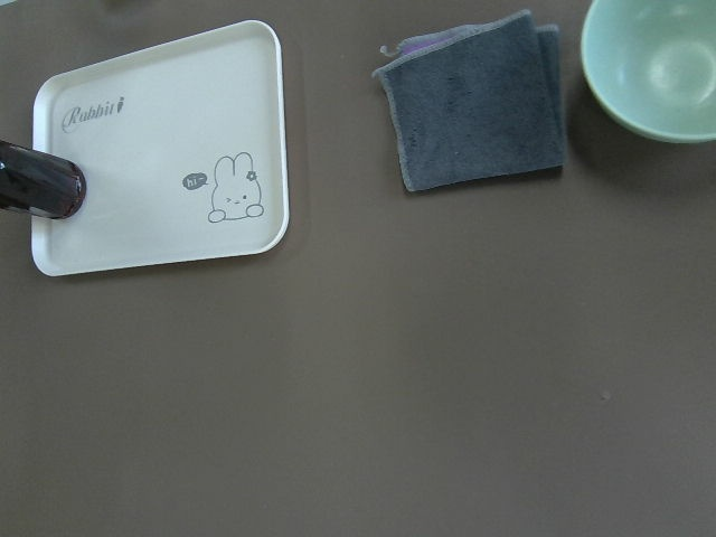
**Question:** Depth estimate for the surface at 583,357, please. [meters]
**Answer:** About 0.374 meters.

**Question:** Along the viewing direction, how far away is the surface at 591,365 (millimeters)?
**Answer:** Roughly 372 millimeters.

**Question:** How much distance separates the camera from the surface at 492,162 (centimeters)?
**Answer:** 39.9 centimeters from the camera.

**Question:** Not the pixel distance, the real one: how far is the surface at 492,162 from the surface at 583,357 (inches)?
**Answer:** That's roughly 6.3 inches.

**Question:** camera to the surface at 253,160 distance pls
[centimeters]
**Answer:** It's about 48.2 centimeters away.

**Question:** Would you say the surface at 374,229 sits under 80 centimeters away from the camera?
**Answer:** Yep

